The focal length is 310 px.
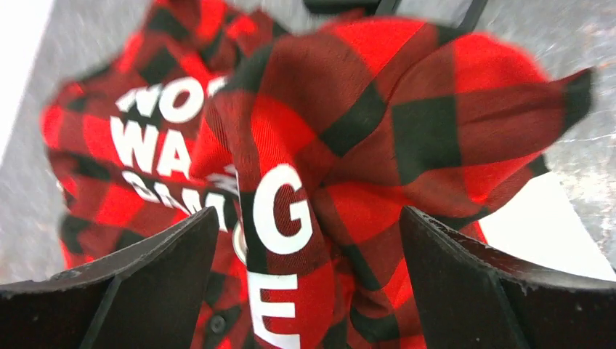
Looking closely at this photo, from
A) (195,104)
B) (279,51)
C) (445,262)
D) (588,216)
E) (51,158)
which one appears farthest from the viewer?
(51,158)

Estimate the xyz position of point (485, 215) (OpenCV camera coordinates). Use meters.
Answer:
(0.094, 0.022, 0.169)

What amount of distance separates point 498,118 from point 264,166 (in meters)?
0.101

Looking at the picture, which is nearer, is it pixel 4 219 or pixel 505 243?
pixel 505 243

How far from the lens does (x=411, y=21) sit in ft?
0.437

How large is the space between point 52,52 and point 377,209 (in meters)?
0.510

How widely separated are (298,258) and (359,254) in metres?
0.043

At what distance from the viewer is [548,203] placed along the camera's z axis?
7.54 inches

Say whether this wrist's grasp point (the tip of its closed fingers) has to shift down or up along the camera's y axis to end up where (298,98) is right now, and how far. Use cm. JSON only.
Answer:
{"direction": "up", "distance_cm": 5.0}

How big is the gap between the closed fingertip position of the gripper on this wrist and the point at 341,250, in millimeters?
30

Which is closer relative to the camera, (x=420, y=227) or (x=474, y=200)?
(x=420, y=227)

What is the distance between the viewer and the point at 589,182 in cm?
19.0

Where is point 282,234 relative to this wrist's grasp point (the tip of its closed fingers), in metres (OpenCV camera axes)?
(-0.010, 0.005, -0.023)

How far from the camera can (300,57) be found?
0.386ft

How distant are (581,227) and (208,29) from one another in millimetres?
346

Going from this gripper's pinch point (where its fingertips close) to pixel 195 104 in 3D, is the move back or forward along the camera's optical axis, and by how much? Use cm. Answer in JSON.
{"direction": "forward", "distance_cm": 9.4}

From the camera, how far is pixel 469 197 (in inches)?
6.53

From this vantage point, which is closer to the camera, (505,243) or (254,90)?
(254,90)

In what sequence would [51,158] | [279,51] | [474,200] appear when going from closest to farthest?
[279,51] → [474,200] → [51,158]

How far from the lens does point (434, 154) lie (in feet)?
0.484

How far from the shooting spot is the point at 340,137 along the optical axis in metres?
0.135

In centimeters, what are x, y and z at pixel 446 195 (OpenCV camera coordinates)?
(6.6, 1.0, 15.5)

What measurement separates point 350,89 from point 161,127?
0.179 m

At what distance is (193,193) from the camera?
10.06 inches

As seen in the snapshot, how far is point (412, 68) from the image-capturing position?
141mm

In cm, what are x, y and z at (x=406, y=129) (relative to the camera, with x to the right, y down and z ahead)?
(4.2, -2.1, 14.2)
